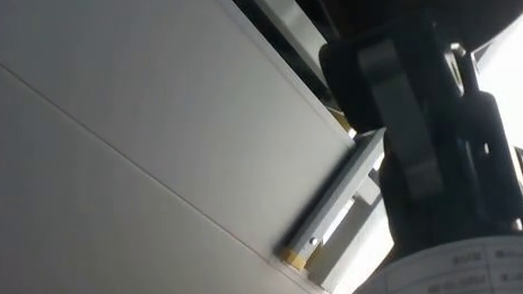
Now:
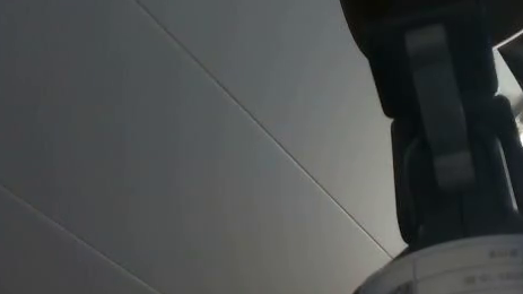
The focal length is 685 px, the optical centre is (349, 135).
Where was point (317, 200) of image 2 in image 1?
[176, 209]
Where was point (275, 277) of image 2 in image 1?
[143, 291]
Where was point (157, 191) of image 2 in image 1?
[7, 225]
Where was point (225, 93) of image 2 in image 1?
[66, 116]
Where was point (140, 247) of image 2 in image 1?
out of view
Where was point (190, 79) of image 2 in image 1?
[27, 107]
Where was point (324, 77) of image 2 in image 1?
[166, 88]
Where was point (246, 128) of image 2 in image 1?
[94, 148]
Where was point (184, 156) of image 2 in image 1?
[32, 185]
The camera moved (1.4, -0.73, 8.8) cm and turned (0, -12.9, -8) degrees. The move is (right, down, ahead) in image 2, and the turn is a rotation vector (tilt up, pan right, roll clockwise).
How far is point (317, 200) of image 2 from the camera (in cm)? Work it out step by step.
Match in image 1: (176, 209)
Lens distortion: small
Without the rotation = (176, 209) rotated by (0, 12.9, 8) degrees = (325, 193)
Parallax in x = 325 - 317 = 8 px, too small to triangulate
Estimated depth ≈ 142.4 cm
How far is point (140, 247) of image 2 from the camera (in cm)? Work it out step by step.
Match in image 1: out of view, so can't triangulate
Estimated depth ≈ 127.8 cm
